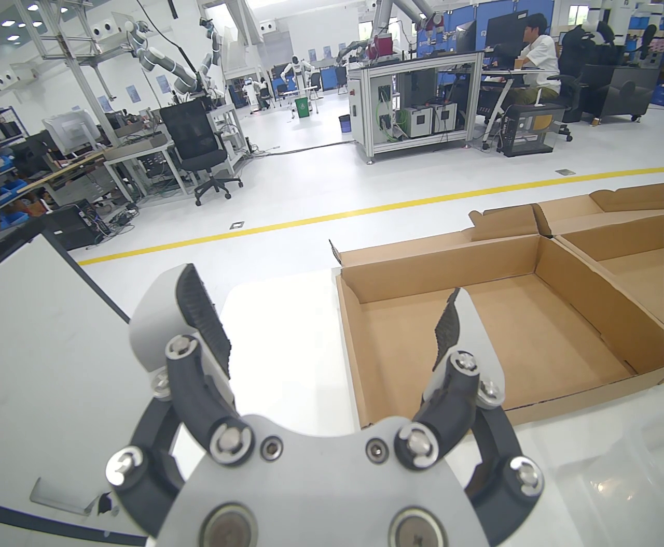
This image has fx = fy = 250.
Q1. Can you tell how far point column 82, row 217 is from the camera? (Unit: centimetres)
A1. about 260.3 centimetres

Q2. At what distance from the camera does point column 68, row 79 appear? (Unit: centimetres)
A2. about 324.1 centimetres

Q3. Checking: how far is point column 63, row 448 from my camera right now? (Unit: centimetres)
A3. about 32.5 centimetres

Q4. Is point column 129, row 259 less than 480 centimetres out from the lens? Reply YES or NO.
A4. YES

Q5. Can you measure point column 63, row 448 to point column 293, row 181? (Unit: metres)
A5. about 3.026 metres

